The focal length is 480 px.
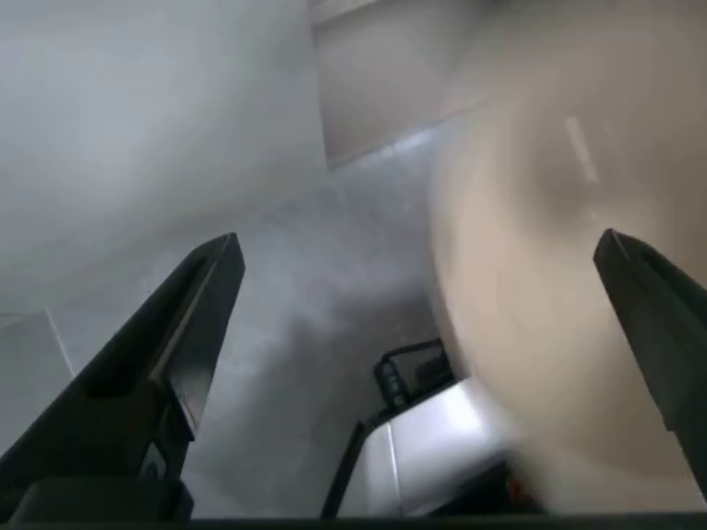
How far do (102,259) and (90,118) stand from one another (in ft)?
0.91

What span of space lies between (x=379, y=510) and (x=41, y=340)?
0.51 meters

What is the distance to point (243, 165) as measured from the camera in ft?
1.52

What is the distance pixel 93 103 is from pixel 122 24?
2.53 inches

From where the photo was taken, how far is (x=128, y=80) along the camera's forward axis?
27.5cm

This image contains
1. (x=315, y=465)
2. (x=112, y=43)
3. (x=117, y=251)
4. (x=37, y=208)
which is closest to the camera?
(x=112, y=43)

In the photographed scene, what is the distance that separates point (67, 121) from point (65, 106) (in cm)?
1.5

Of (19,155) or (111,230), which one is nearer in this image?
(19,155)

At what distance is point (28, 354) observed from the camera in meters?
0.63

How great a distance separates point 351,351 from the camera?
716 mm

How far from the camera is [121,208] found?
16.84 inches

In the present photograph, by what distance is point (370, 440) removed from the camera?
1.507ft

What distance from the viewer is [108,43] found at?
0.24 meters

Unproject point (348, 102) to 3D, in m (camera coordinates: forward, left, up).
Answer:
(0.626, 0.005, 0.212)

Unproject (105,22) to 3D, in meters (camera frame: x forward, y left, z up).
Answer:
(0.231, 0.116, 0.113)

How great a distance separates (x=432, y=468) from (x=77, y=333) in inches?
21.27

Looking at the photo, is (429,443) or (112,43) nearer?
(112,43)

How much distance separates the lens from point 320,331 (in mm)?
716

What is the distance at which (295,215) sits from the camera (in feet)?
2.41

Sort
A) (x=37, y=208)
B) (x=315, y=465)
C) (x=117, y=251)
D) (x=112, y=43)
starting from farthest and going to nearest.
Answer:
(x=315, y=465) → (x=117, y=251) → (x=37, y=208) → (x=112, y=43)

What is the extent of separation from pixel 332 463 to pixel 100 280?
40.0 cm

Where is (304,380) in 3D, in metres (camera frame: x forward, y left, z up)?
(0.709, 0.071, -0.171)
